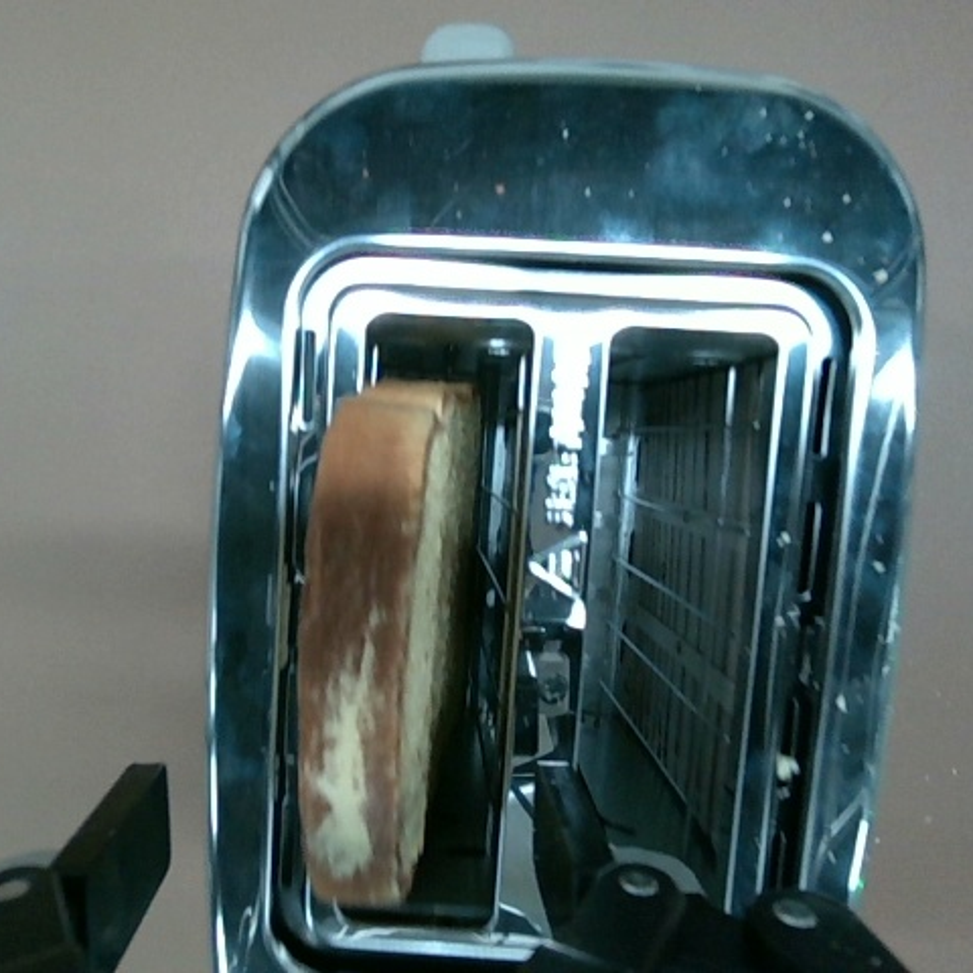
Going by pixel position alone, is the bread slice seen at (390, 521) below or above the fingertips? Above
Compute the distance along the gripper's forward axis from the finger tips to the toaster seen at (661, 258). 0.8 cm
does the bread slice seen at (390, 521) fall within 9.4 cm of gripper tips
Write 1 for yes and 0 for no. 1
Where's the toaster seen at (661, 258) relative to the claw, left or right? Right
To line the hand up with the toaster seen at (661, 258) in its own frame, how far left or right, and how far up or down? 6.5 cm to the right, 11.1 cm up
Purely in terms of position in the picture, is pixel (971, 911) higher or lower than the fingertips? Lower
